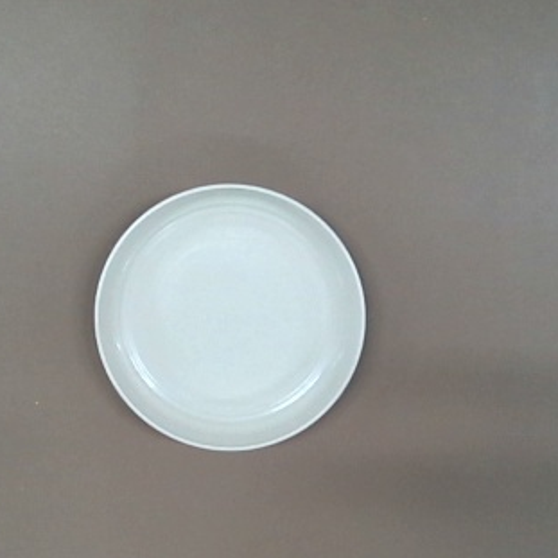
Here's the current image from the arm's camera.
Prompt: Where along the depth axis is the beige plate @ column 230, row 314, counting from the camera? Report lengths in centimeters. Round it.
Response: Its depth is about 53 cm.

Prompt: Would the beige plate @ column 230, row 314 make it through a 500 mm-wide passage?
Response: yes

